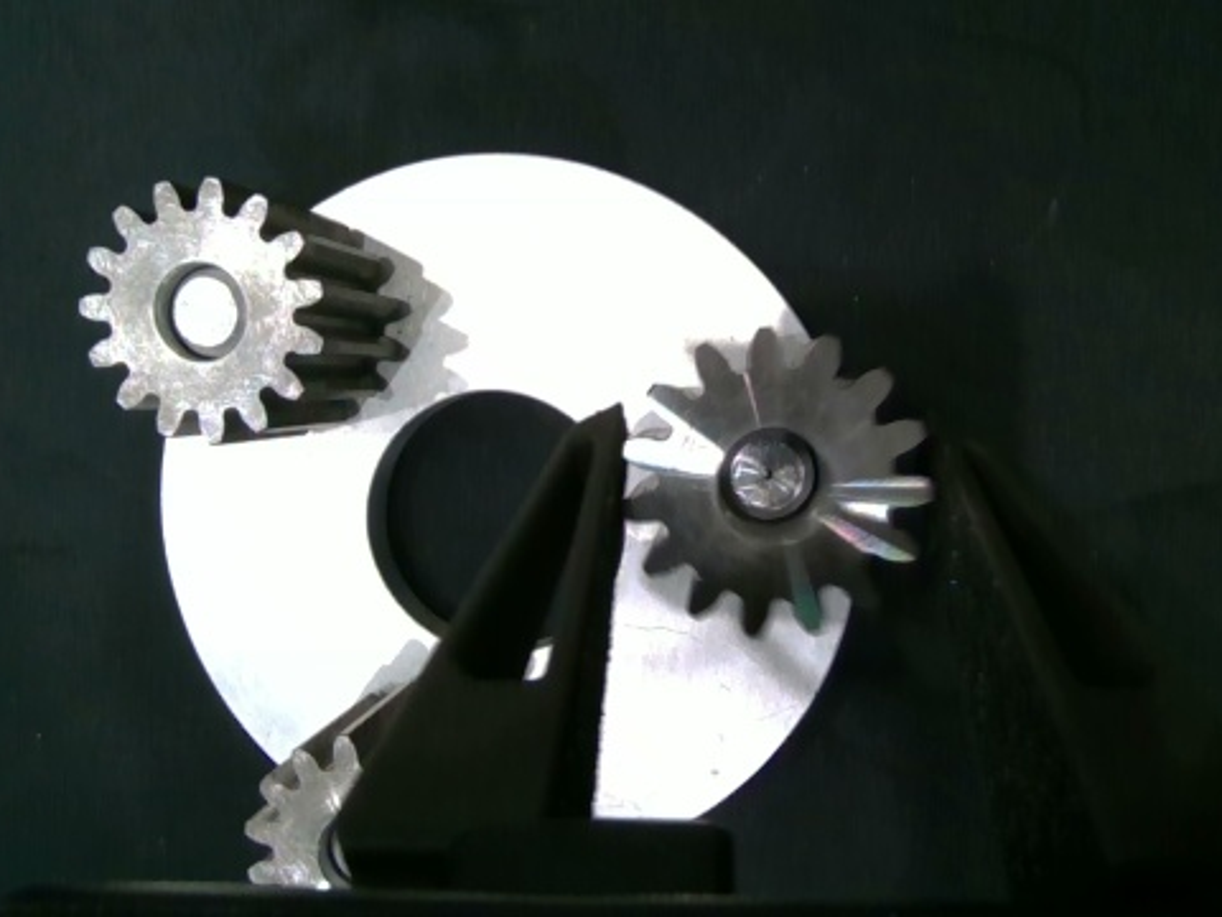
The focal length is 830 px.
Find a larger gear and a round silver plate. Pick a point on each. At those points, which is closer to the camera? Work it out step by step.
Larger gear: at (772, 495), depth ≈ 12.3 cm
Round silver plate: at (586, 278), depth ≈ 15.4 cm
Depths: 12.3 < 15.4
Closer: larger gear
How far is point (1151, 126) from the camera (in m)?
0.148
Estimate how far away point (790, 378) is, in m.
0.122
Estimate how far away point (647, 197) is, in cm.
15.1
